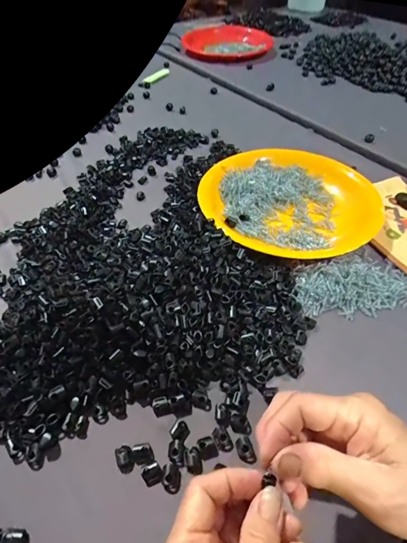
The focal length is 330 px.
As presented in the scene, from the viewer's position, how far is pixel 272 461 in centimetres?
19.3

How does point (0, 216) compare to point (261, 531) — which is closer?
point (261, 531)

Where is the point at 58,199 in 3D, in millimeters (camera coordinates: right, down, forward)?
(-221, -111, 508)

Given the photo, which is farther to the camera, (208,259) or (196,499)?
(208,259)

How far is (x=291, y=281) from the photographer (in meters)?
0.39

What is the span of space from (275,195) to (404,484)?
389mm

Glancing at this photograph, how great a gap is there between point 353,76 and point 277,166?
1.594 feet

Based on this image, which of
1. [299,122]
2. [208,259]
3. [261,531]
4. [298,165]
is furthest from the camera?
[299,122]

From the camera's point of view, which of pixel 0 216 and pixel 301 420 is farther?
pixel 0 216

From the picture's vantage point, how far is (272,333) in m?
0.34

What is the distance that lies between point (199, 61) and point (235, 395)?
96.0 centimetres

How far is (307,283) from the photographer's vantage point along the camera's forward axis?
1.244 feet

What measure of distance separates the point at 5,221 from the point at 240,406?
41.8 cm

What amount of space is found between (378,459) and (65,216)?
429 millimetres

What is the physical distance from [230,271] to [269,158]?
25.6cm

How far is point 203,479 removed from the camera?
18.7 centimetres

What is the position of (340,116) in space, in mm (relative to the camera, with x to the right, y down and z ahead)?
(357, -405, 865)

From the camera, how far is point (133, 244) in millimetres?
388

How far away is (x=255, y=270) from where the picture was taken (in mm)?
384

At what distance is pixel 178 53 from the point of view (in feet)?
3.18

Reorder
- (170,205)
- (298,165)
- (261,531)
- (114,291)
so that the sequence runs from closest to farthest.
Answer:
(261,531)
(114,291)
(170,205)
(298,165)

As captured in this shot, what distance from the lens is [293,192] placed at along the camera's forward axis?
506 mm

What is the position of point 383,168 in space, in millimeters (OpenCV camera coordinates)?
(315, -180, 581)
